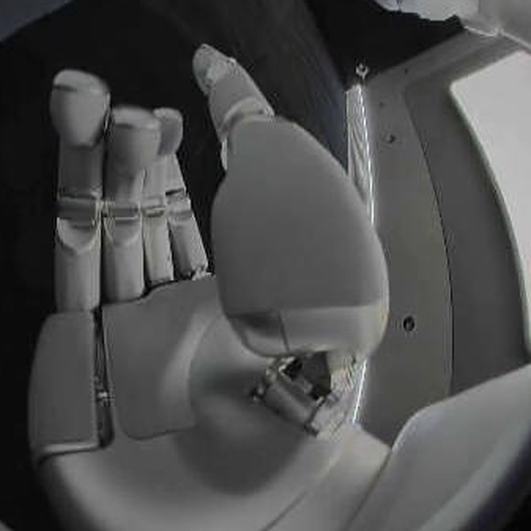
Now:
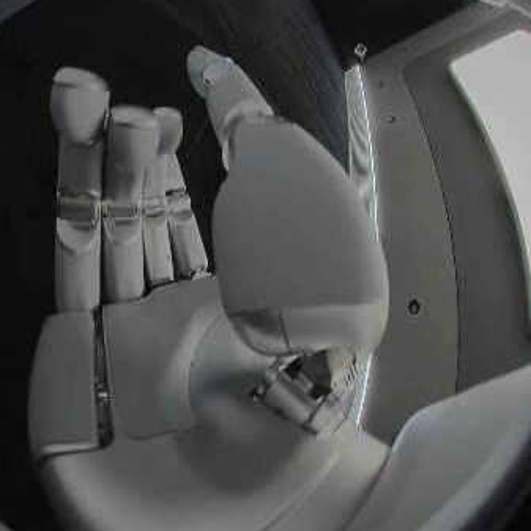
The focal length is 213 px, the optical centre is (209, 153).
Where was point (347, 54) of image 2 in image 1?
[349, 74]
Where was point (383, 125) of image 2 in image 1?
[383, 144]
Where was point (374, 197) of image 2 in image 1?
[372, 213]
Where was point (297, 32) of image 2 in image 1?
[300, 50]
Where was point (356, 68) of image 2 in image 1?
[357, 88]
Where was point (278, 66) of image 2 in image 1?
[280, 83]
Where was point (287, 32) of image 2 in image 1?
[291, 50]
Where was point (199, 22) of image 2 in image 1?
[206, 37]
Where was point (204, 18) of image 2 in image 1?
[211, 33]
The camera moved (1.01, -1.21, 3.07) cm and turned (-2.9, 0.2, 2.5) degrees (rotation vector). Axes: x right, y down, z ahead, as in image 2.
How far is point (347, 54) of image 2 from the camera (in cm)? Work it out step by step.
Same point in image 1: (349, 74)
Lens distortion: too large to triangulate
Estimated depth ≈ 237.5 cm
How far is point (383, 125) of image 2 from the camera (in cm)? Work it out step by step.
Same point in image 1: (383, 144)
Lens distortion: too large to triangulate
Estimated depth ≈ 163.7 cm
